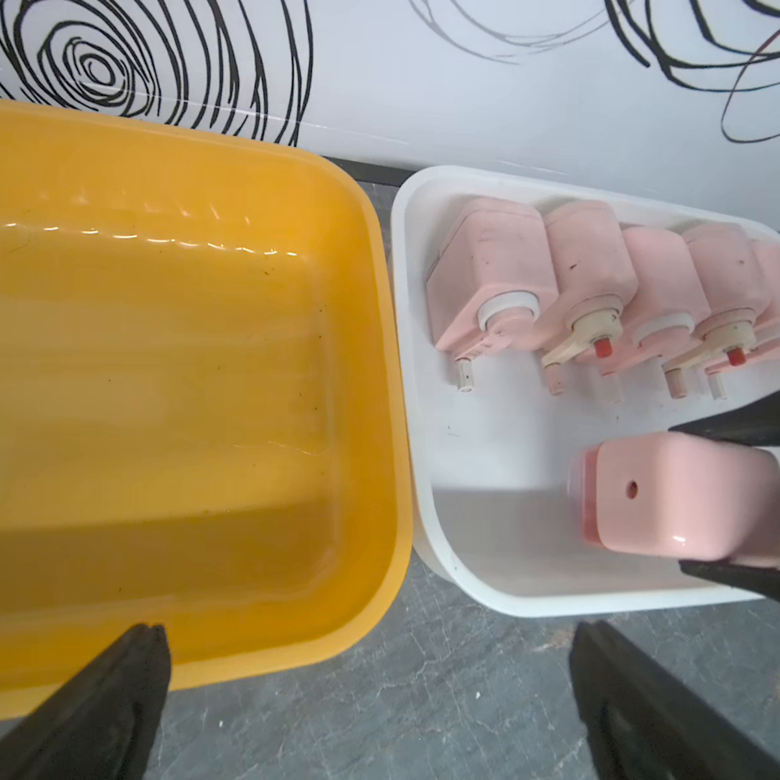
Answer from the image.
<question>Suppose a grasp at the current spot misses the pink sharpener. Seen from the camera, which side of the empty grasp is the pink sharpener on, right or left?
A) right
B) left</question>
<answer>A</answer>
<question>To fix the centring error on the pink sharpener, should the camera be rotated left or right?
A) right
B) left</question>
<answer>A</answer>
